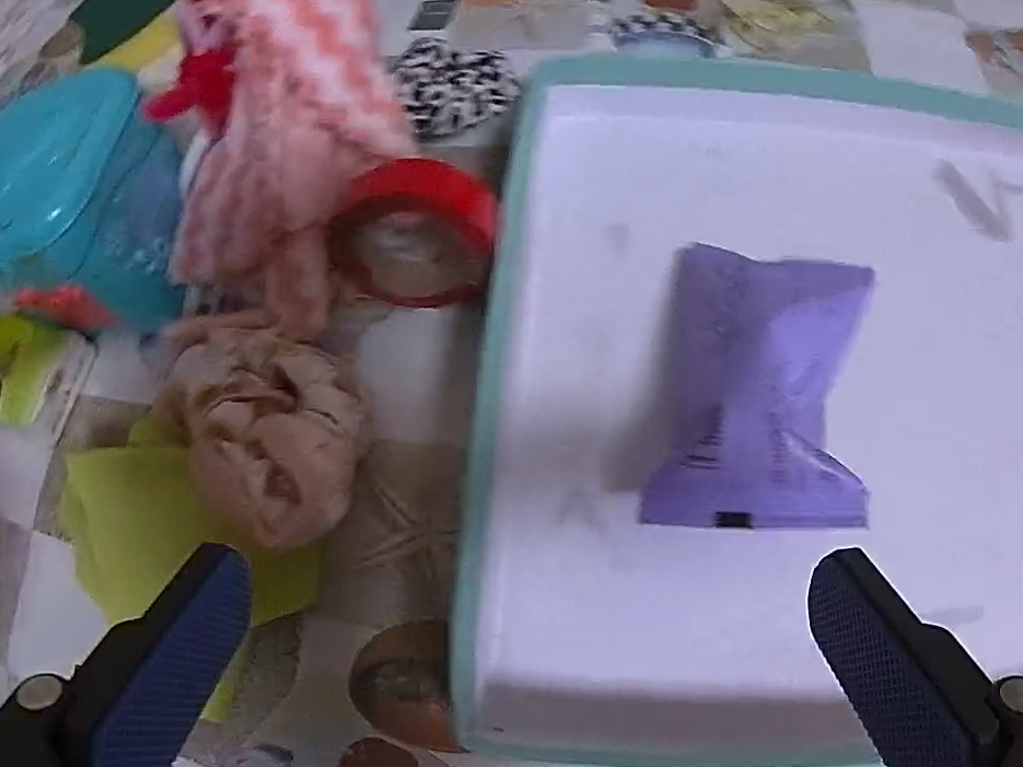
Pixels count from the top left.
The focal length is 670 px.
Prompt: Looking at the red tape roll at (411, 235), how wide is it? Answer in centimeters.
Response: 5.0 centimeters

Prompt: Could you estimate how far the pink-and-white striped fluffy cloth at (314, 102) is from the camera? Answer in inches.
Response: 7.9 inches

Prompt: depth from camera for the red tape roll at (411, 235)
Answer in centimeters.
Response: 20.8 centimeters

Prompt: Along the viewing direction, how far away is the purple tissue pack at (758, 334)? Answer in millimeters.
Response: 178 millimeters

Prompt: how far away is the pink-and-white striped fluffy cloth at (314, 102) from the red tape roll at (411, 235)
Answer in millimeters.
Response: 56 millimeters

